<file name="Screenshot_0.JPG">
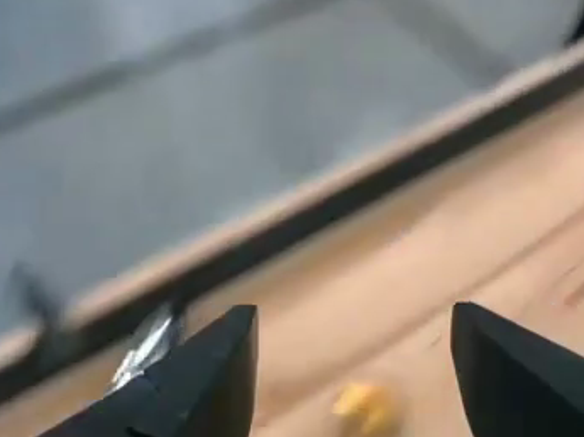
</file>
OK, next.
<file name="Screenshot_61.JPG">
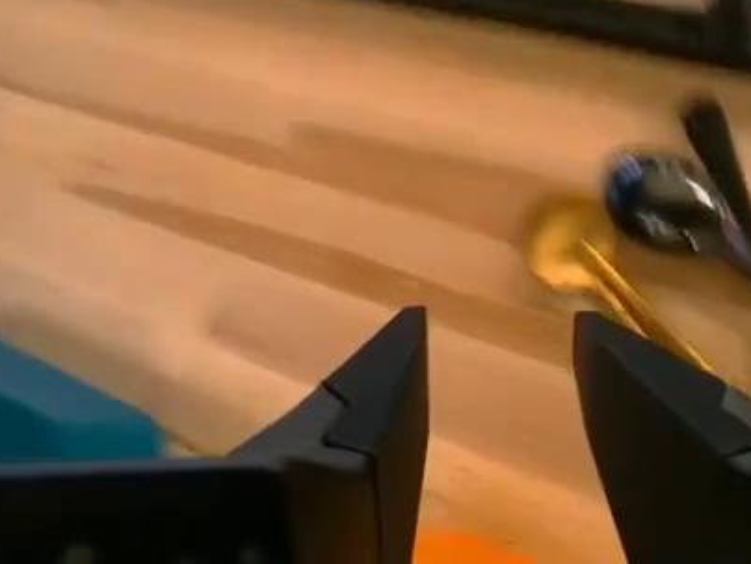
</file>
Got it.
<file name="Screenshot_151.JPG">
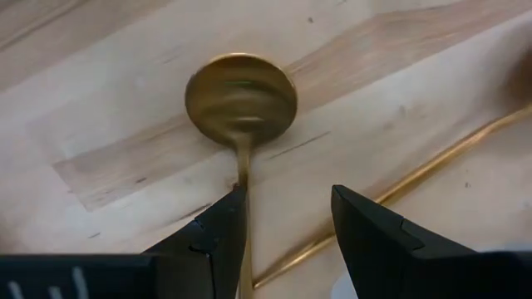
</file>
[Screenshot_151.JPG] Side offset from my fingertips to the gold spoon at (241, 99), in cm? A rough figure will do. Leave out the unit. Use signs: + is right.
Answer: -2
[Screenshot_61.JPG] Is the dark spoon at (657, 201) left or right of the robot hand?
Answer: right
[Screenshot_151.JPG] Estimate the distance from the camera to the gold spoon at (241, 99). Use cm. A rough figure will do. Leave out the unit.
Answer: 10
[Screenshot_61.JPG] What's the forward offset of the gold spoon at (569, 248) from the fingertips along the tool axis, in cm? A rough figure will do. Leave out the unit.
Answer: 14
